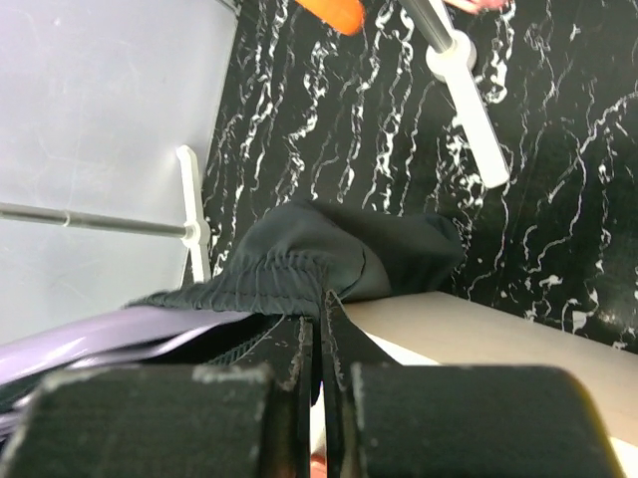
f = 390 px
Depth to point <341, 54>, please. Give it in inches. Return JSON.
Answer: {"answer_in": 24.7}
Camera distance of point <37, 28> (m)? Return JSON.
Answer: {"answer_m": 0.578}
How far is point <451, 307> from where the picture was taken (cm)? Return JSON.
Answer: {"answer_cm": 42.8}
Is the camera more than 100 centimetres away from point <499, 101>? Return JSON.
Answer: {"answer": false}
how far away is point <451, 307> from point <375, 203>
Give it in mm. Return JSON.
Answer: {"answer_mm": 206}
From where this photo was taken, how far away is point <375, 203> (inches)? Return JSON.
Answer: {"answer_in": 22.7}
